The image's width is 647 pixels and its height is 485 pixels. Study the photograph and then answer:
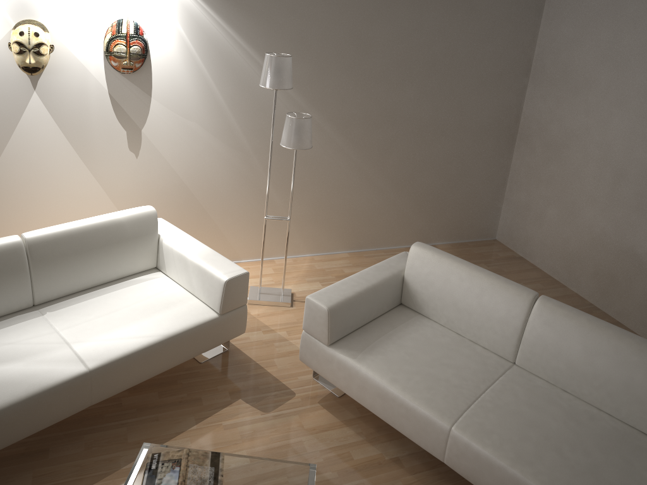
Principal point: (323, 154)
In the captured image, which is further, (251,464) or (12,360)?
(12,360)

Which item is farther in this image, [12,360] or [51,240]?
[51,240]

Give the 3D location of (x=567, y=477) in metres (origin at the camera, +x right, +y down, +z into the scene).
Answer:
(0.92, 1.22, 2.09)

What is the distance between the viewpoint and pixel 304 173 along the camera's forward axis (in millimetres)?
4237

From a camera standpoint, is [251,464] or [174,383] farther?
[174,383]

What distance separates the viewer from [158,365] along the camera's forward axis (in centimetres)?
267

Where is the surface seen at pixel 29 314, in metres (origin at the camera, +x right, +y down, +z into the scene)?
(-1.44, 0.79, 2.70)

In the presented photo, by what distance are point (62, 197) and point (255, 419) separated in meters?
1.92

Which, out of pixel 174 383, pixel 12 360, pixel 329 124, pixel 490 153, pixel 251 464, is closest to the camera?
pixel 251 464

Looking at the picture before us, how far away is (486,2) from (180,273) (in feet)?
10.1

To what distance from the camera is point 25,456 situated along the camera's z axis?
239 cm

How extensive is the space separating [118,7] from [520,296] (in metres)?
2.83

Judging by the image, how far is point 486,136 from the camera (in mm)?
4791

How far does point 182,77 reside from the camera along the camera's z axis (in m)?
3.67

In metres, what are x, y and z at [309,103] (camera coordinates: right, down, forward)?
(-0.10, -0.37, 4.08)

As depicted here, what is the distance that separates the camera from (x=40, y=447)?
244 cm

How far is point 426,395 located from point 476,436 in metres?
0.27

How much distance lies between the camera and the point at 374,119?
4.32m

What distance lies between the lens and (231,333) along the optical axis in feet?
9.82

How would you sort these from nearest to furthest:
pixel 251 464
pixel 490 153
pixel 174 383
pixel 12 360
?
pixel 251 464
pixel 12 360
pixel 174 383
pixel 490 153

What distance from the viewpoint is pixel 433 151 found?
463cm

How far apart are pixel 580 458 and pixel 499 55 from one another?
3.17m

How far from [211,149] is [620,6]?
3.08 m
